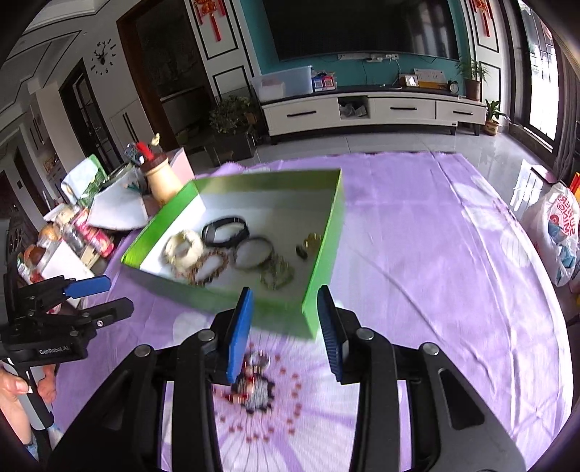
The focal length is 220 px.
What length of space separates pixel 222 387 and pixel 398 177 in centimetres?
42.3

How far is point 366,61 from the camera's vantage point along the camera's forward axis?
4.582 feet

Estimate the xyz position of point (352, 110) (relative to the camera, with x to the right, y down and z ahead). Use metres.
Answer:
(0.528, -1.017, 1.549)

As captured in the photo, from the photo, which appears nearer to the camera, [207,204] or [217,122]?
[207,204]

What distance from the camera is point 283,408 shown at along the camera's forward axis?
15.8cm

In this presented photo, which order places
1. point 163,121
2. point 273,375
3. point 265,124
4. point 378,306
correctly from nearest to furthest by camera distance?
1. point 273,375
2. point 378,306
3. point 265,124
4. point 163,121

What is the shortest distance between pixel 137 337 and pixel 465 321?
1.340 feet

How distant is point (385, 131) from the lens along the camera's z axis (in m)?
1.59

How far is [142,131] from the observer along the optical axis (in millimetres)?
2087

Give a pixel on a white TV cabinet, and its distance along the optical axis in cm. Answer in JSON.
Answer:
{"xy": [373, 109], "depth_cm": 145.3}

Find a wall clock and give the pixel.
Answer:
(103, 58)

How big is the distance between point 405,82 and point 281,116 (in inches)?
45.24

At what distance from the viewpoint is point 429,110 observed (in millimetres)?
1337

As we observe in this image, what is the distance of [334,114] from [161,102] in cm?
229.7

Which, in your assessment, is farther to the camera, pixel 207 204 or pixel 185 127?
pixel 185 127

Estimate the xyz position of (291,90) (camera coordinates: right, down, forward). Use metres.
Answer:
(0.034, -1.147, 1.498)

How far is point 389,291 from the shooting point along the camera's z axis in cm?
22.3

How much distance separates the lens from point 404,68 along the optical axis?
4.424ft

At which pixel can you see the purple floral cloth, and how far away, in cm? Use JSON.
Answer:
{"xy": [435, 254], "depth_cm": 23.7}

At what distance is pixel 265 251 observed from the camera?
307 mm
